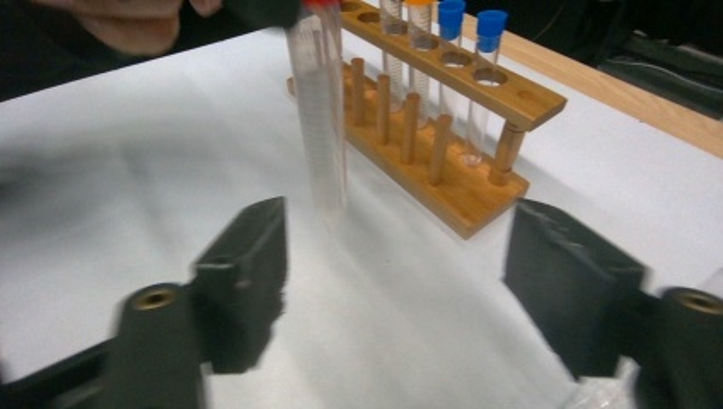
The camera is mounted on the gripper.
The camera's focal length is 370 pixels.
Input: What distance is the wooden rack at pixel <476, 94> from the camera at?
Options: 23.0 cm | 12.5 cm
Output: 23.0 cm
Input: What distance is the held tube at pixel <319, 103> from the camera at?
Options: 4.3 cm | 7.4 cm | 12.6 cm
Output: 12.6 cm
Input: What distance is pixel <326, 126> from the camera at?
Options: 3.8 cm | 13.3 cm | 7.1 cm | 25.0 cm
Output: 13.3 cm
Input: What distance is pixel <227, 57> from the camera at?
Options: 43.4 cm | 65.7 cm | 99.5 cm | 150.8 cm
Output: 43.4 cm
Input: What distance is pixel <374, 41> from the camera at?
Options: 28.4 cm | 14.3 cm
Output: 28.4 cm
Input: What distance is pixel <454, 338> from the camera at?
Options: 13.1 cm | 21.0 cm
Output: 21.0 cm
